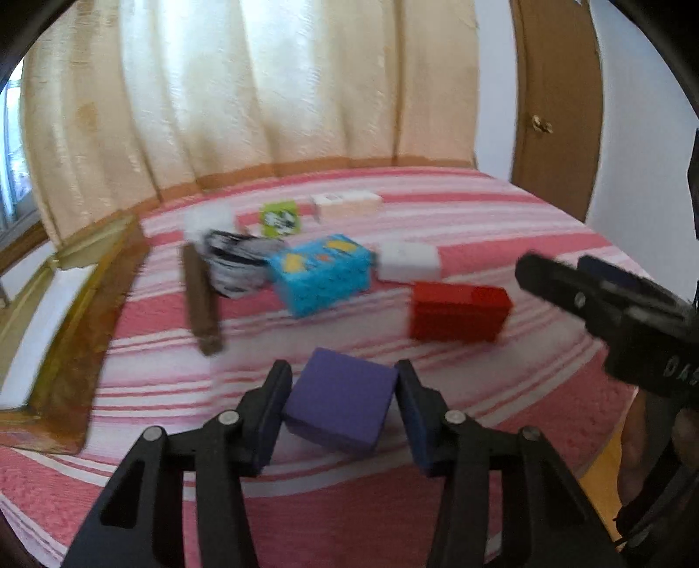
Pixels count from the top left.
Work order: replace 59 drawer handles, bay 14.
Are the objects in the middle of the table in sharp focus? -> No, they look somewhat blurry.
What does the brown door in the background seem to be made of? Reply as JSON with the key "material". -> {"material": "wood"}
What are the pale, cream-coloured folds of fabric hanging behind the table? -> Curtains
Now find how far the green cube at (280, 219) is from the spot at pixel (374, 254). -> approx. 11.6 centimeters
Are the camera and the blue brick at (323, 273) separated by more than 8 centimeters? Return a boolean. -> true
Find out if the spot at pixel (374, 254) is farther than 40 centimeters from the camera
Return a boolean. -> false
Which of these two is further from the camera: the green cube at (280, 219), the spot at pixel (332, 258)? -> the green cube at (280, 219)
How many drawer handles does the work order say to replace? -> The work order says to replace 59 drawer handles.
